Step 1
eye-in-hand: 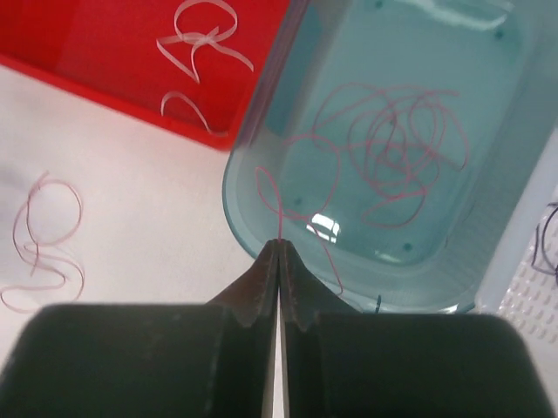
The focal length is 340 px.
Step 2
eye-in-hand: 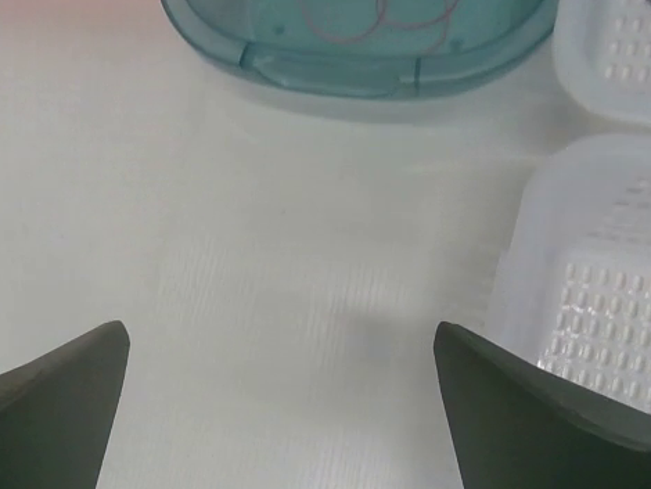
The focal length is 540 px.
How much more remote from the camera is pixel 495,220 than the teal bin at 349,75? 5.2 centimeters
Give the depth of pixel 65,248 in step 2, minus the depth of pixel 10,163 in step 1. -6.8 centimeters
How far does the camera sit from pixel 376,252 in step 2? 37.9 centimeters
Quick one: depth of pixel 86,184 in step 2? 42.5 centimeters
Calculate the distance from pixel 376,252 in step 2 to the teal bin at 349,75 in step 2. 12.2 centimeters
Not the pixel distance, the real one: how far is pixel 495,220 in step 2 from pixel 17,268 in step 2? 37.3 centimeters
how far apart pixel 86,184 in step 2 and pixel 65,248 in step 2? 5.4 centimeters
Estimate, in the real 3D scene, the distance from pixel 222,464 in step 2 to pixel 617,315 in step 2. 28.0 centimeters
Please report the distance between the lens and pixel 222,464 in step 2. 37.6 centimeters
